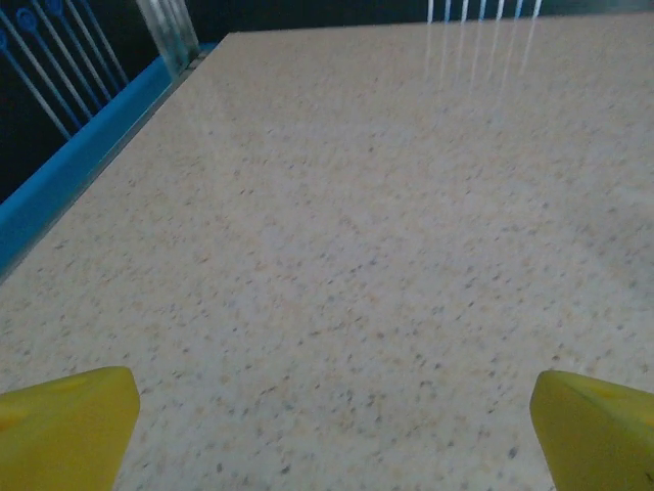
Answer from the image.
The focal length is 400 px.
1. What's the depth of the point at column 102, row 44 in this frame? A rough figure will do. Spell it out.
Four hundred twenty-eight millimetres.
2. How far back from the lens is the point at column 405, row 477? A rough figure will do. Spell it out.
One hundred fifty-seven millimetres.
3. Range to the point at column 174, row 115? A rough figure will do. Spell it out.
Three hundred eighty-four millimetres.
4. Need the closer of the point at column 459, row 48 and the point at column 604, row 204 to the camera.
The point at column 604, row 204.
